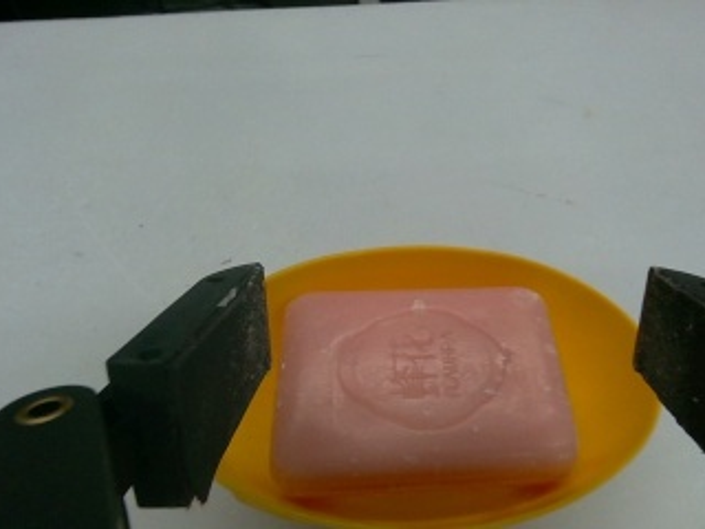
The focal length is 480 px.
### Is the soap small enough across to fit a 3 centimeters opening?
no

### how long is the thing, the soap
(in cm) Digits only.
7.4

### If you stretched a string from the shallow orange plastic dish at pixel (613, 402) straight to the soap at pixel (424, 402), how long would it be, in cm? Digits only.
5.6

